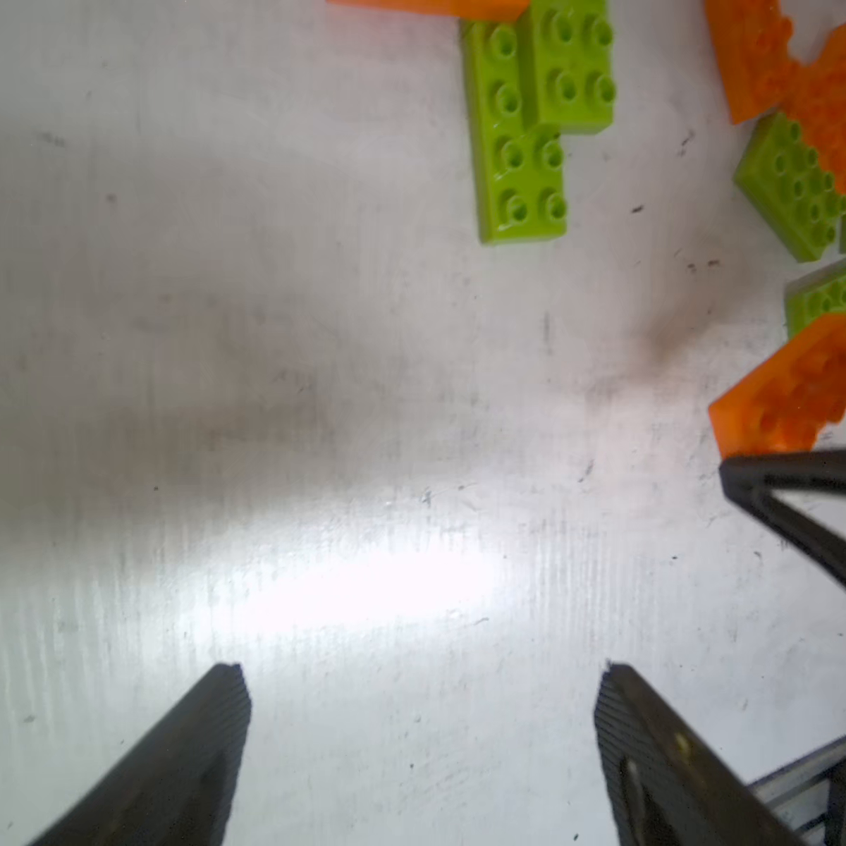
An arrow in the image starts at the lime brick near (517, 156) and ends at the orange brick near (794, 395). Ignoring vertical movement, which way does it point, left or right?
right
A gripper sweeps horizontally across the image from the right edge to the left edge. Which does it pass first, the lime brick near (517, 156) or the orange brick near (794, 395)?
the orange brick
